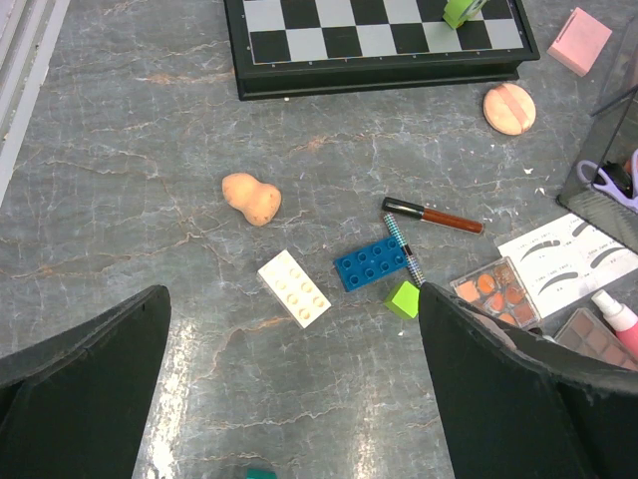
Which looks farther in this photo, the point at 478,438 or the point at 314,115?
the point at 314,115

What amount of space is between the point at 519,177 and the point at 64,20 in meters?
0.492

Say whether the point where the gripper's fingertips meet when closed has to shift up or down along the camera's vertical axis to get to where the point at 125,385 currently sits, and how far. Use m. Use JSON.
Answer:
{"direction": "down", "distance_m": 0.018}

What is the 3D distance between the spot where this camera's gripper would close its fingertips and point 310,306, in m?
0.226

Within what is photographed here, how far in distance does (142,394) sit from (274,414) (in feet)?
0.873

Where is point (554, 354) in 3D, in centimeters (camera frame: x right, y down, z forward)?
(4.7, 2.3, 8.8)

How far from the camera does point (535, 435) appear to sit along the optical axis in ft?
0.259

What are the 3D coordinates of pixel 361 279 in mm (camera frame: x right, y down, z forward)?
(38, 37, 394)

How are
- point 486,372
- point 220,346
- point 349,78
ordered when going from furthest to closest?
1. point 349,78
2. point 220,346
3. point 486,372

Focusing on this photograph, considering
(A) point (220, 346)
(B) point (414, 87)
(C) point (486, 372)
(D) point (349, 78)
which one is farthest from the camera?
(B) point (414, 87)

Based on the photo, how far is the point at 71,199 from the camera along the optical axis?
1.223ft

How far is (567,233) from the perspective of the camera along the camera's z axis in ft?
1.498

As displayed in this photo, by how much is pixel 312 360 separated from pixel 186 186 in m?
0.196

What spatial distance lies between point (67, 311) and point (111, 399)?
0.301 metres

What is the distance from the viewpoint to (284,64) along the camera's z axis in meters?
0.403

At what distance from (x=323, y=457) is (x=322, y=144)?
0.942 feet

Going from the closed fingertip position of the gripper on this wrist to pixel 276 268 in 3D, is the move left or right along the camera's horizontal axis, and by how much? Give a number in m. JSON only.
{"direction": "left", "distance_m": 0.028}

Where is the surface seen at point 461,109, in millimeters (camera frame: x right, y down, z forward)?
(152, -140, 471)

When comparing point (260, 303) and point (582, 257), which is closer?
point (260, 303)

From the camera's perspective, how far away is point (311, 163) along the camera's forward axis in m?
0.424

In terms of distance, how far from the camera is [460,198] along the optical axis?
44.4 centimetres

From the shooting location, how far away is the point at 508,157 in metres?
0.467

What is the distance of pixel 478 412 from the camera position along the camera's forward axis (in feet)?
0.334

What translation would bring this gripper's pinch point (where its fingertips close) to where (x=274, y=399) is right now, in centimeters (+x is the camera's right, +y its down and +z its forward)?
(-2.9, 11.7, 21.6)

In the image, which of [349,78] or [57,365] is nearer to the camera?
[57,365]

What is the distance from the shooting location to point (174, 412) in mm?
348
